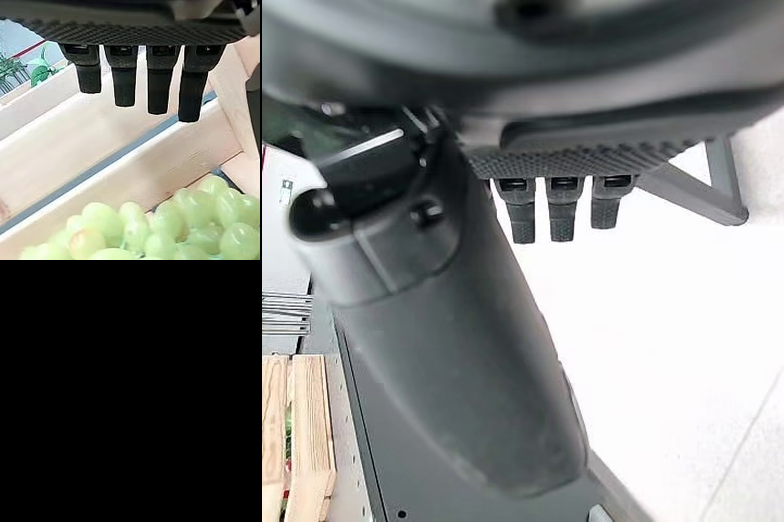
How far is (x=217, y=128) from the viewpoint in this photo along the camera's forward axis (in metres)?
0.24

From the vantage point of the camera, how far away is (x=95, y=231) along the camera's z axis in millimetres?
164

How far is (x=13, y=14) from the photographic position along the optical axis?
0.06m

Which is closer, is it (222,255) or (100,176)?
(222,255)

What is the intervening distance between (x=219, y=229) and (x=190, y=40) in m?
0.11

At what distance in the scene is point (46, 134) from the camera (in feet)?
0.74

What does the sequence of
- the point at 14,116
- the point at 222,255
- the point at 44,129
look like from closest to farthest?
the point at 222,255
the point at 44,129
the point at 14,116

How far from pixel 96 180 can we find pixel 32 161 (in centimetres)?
5.5

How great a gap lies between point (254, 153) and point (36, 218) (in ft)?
0.64

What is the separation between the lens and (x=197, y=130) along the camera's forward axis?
0.24m

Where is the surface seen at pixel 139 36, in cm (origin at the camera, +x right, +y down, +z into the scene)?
(0.3, -2.6, 7.6)

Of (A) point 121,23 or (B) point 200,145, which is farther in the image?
(B) point 200,145

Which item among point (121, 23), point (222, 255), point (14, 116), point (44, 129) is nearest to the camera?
point (121, 23)

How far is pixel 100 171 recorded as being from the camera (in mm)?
240

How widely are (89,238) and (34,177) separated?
0.319 ft

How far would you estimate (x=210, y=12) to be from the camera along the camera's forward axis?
0.197 ft

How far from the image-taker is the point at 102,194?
244mm

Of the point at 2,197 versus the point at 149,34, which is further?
the point at 2,197

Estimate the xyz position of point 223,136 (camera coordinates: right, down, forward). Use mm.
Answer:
(83, 5, 241)

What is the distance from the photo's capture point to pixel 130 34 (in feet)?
0.25

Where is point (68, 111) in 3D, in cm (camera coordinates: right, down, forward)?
(-4.9, -1.5, 22.2)

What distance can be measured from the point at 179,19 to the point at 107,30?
0.073 ft

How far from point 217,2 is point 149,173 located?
20.0 cm
